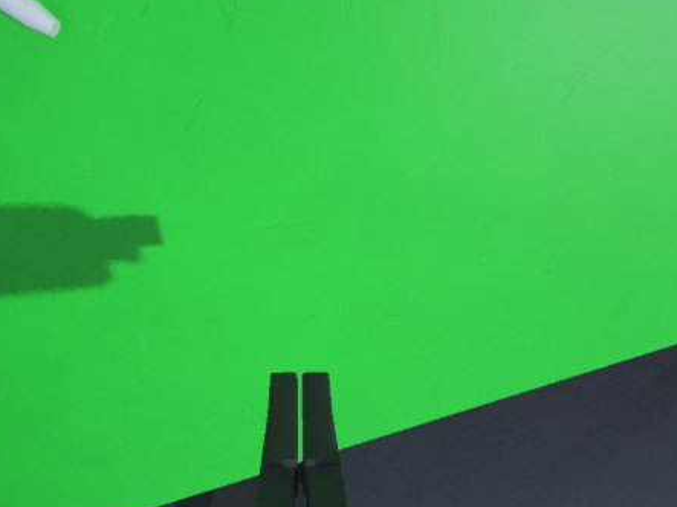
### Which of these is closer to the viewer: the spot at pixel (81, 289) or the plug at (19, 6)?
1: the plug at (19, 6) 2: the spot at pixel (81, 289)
1

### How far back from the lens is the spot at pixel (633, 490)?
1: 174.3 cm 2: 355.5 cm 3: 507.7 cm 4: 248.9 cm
1

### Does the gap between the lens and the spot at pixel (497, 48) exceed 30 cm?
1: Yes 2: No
2

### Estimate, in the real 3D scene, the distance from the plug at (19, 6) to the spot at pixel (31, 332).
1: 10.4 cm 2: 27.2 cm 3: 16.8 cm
3

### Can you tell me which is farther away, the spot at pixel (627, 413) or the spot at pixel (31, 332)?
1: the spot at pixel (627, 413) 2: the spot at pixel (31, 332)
1

